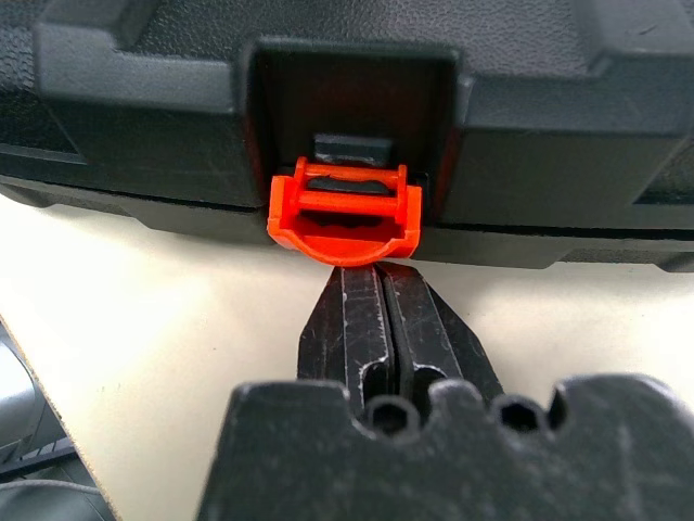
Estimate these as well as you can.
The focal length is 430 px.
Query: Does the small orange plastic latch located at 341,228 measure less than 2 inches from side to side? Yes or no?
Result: Yes
